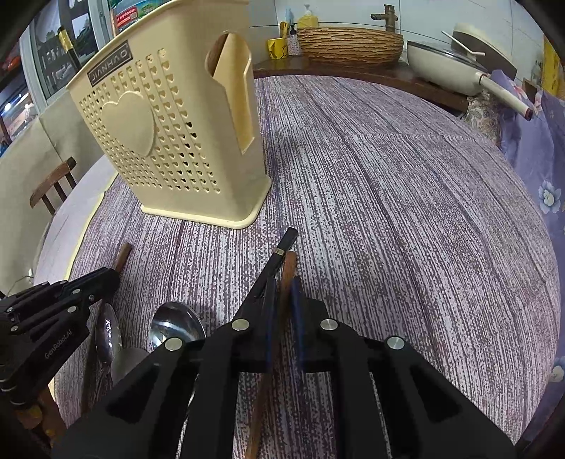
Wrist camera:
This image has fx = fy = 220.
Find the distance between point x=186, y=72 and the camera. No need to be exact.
Somewhere near 7 centimetres.
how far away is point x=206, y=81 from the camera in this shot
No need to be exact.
8 centimetres, roughly.
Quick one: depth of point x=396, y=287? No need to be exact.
About 12 centimetres from the camera.
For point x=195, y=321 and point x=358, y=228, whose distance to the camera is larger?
The farther one is point x=358, y=228.
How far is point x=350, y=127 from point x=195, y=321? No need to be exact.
roughly 27 centimetres
